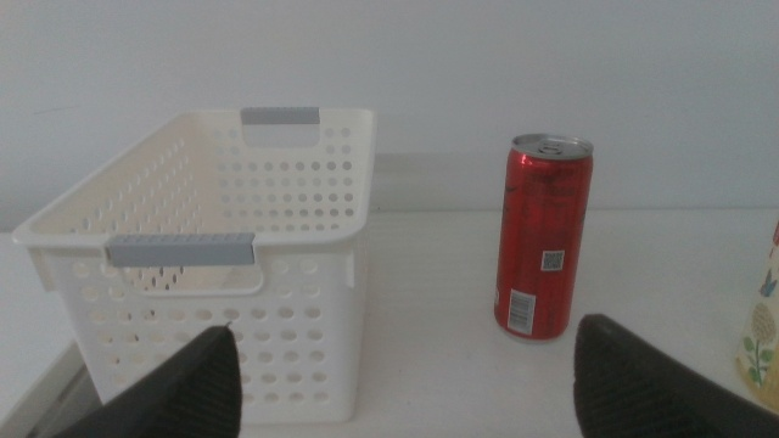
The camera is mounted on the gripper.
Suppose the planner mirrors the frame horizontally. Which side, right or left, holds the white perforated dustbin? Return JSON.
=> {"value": "right"}
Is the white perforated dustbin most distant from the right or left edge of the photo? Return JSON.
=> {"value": "right"}
